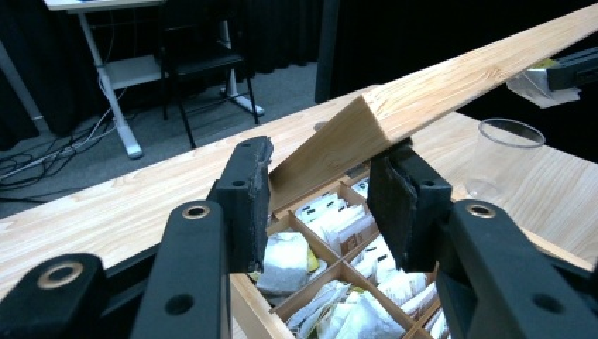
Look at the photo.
Operator: camera to the spot at [195, 167] distance pls
Robot: 18.4 inches
Operator: Please report how much more distance separates the camera from the spot at [521, 146] than from the spot at [358, 312].
Robot: 5.3 inches
Operator: Which of the two, the spot at [179, 14] or the spot at [567, 81], is further from the camera?
Robot: The spot at [179, 14]
